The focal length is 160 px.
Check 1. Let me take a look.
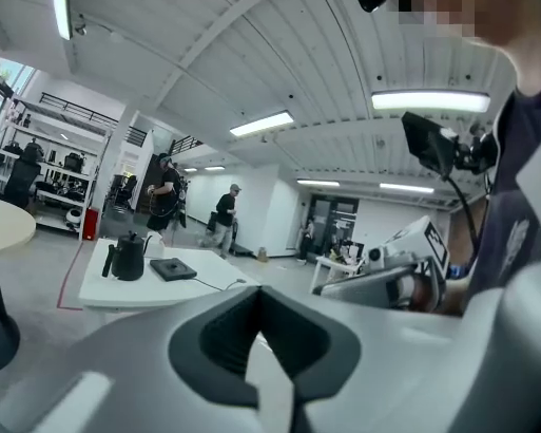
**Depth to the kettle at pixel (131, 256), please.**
0.45 metres

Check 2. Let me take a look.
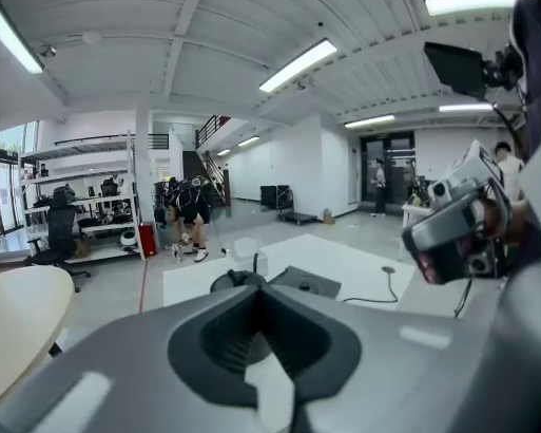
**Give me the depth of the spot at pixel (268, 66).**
1.80 metres

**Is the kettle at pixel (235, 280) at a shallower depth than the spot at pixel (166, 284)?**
yes

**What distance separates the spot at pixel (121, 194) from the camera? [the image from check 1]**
3.73 metres

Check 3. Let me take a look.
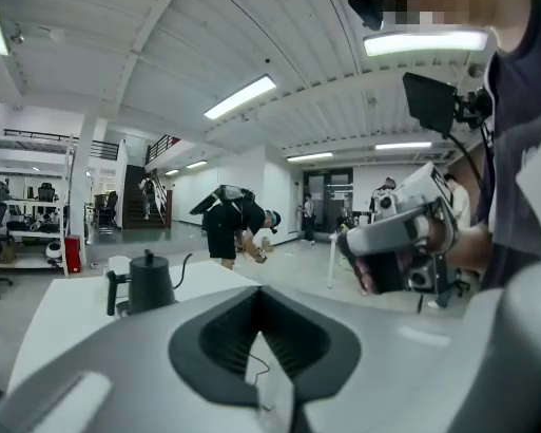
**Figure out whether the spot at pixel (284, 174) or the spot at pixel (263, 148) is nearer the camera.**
the spot at pixel (263, 148)

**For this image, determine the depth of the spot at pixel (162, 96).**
1.81 metres

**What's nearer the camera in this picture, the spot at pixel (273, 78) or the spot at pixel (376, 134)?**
the spot at pixel (273, 78)

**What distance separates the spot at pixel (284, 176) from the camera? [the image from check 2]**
4.55 metres

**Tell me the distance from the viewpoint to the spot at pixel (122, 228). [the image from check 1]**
2.47 metres

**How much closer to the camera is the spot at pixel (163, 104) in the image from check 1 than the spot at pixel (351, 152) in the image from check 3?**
1.69 metres

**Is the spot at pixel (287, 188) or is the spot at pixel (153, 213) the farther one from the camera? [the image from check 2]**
the spot at pixel (287, 188)

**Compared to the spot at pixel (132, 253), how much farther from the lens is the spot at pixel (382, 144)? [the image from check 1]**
1.88 metres

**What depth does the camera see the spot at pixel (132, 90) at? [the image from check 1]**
1.80 metres

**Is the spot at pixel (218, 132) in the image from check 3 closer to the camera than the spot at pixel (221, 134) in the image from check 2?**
yes

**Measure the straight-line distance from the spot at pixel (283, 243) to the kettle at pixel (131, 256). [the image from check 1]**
4.77 metres

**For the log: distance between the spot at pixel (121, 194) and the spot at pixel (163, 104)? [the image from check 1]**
3.38 metres

